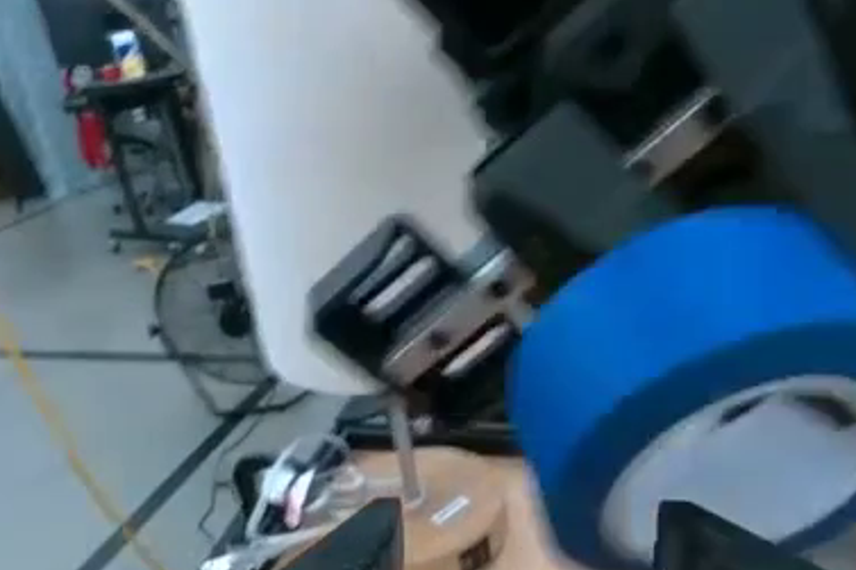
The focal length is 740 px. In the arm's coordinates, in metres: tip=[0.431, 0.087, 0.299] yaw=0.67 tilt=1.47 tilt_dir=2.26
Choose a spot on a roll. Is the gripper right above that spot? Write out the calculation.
Roll: pixel (723, 387)
Spot straight below the gripper: (523, 522)
Offset right in the picture ≈ 0.026 m
Offset up in the picture ≈ -0.007 m (measured parallel to the ground, though from here the point appears above the landing spot)
Picture right, in the arm's axes = (cos(yaw), sin(yaw)) = (cos(0.67), sin(0.67)) = (0.784, 0.621)
Picture up, in the arm's axes = (-sin(yaw), cos(yaw)) = (-0.621, 0.784)
Move = offset right × picture right + offset up × picture up = 0.026 × (0.784, 0.621) + (-0.007) × (-0.621, 0.784) = (0.025, 0.011) m
Goal = tip + move = (0.431, 0.087) + (0.025, 0.011) = (0.456, 0.098) m
Distance to move = √(0.025² + 0.011²) = 0.027 m
Lined up (within 0.02 m)? 0.027 ≥ 0.02, so no
